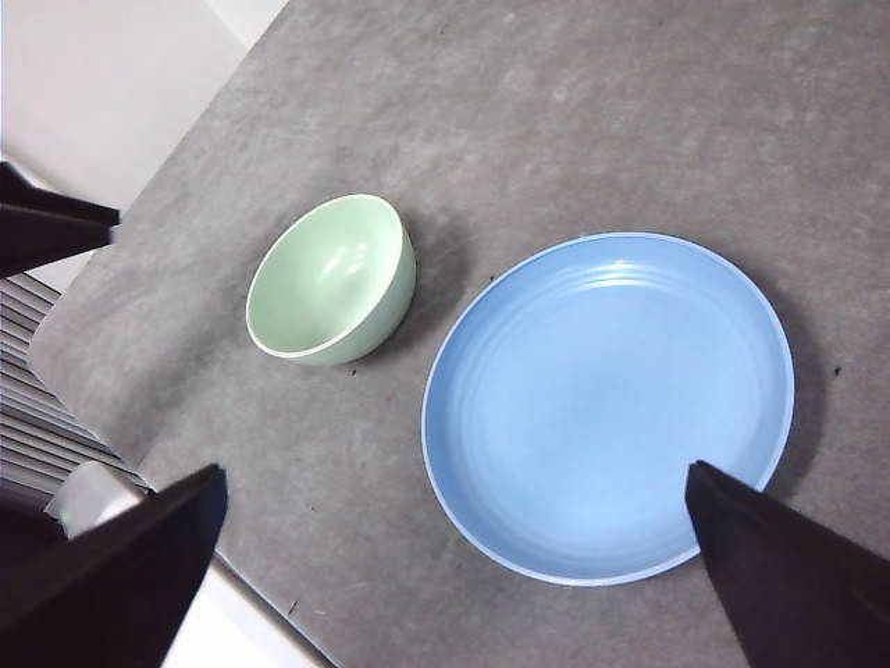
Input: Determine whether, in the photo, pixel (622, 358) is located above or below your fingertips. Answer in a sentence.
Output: Pixel (622, 358) appears above the fingertips in the photo.
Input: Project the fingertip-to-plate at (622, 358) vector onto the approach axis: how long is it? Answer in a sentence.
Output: Ignoring sideways offset, the plate is ahead of the fingertips along the approach axis by 22.2cm.
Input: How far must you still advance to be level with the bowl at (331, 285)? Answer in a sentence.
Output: Measured along the approach axis, the fingertips are short of the bowl at (331, 285) by 39.0cm.
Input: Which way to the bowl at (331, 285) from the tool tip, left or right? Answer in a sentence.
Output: Aligning the TCP with the bowl at (331, 285) requires a shift to the left.
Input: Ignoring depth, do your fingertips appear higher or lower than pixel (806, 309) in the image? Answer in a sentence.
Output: The fingertips are lower in the image.
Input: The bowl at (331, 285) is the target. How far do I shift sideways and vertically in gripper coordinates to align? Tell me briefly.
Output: It's 10.2cm to the left and 7.9cm down.
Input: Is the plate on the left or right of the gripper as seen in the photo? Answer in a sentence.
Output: The lateral correction needed for the plate is to the right.
